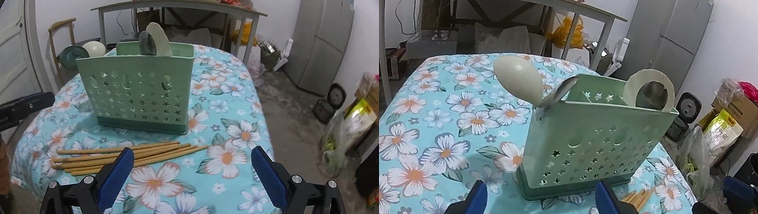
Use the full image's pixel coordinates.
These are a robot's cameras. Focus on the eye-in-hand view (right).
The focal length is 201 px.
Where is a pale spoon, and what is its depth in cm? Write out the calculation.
Location: (519, 82)
Endpoints: (493, 63), (543, 89)
Apparent size = √((543 − 493)² + (89 − 63)²) = 56 px
Actual size ≈ 5.7 cm
Depth = focal length × actual size / apparent size = 201 × 5.7 / 56 = 20.5 cm
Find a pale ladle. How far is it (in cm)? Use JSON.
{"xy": [649, 92], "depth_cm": 19.5}
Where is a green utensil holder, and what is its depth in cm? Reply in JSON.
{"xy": [591, 141], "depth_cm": 20.0}
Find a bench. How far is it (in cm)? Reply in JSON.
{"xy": [414, 144], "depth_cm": 25.0}
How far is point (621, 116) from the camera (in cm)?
18.5
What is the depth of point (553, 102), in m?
0.158
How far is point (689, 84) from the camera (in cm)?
179.4
